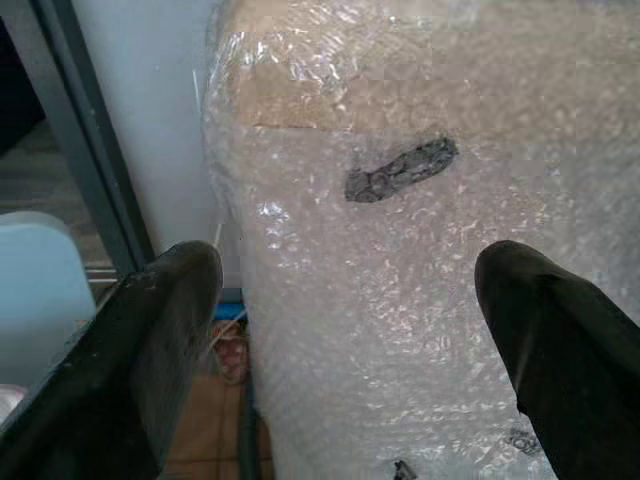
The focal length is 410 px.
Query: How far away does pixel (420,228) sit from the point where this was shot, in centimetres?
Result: 21.0 cm
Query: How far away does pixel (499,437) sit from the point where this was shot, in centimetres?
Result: 28.0 cm
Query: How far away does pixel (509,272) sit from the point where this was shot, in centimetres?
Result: 8.5 cm
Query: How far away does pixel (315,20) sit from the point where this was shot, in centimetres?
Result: 18.4 cm
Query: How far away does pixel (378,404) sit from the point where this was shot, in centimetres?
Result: 27.5 cm
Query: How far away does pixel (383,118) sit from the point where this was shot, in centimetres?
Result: 18.7 cm
